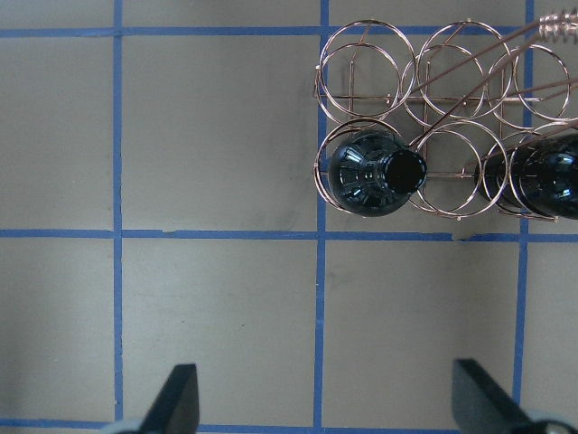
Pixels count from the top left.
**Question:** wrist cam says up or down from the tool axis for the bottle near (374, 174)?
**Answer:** Up, in its own frame.

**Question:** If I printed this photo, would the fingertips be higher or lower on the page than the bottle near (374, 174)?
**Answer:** In the photo, the fingertips appear lower than the bottle near (374, 174).

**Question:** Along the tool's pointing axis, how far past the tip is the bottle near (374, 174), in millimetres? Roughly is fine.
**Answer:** Roughly 108 mm.

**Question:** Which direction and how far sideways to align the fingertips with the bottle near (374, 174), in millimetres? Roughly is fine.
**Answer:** Approximately 40 mm to the right.

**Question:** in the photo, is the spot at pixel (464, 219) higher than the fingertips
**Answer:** Yes.

